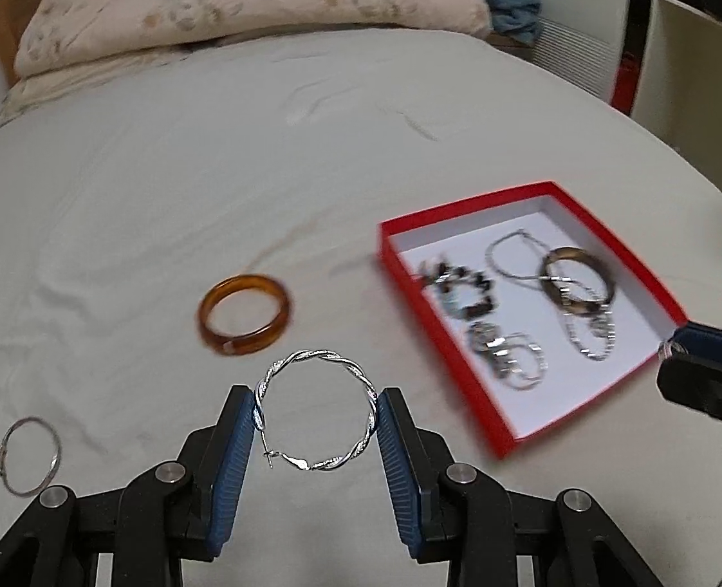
What depth does the camera see pixel (15,284) at? Give it in meters.
Somewhere near 0.329 meters.
What's the range from the camera to pixel (366,257)? Give it in meters.
Roughly 0.350 meters from the viewpoint.
Measure how far pixel (366,257) and pixel (177,433) are from each other. Give it in meters.
It's about 0.213 meters.
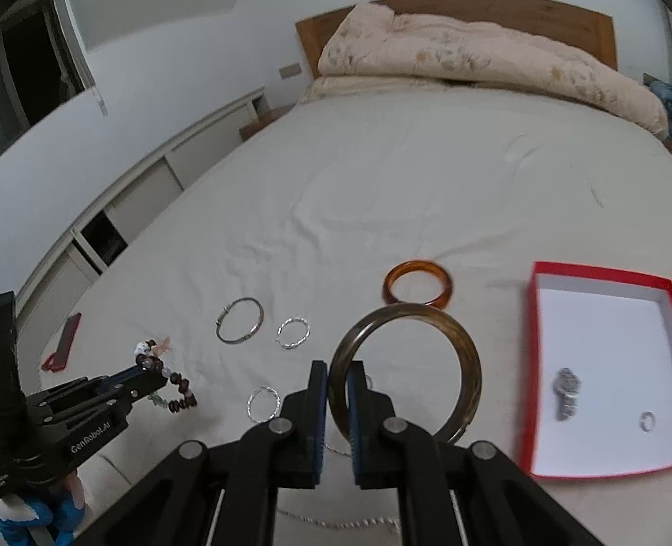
What depth does the camera see pixel (119,272) at? Give it in meters.
Somewhere near 0.598 meters.
What's the range from the camera to pixel (400,348)? Give it in meters.
Roughly 0.264 meters from the viewpoint.
Measure how far pixel (253,286) and pixel (153,203) are from each other. Give it in meters.
It's about 1.308 meters.
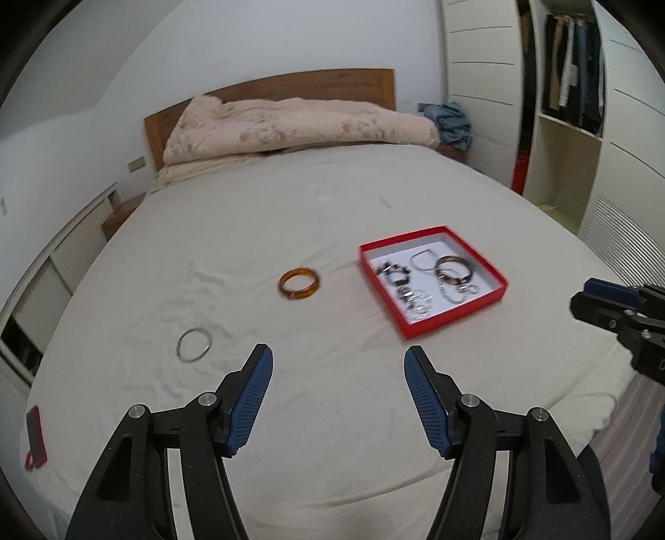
What depth does the camera see pixel (415,275) at? Give it in meters.
Somewhere near 0.456 meters.
What's the range from the camera to pixel (442,260)? Give it in meters.
Roughly 0.472 meters from the viewpoint.
Measure how far pixel (212,123) and pixel (297,489) are from each other. Give it in meters.
It's about 1.727 meters.
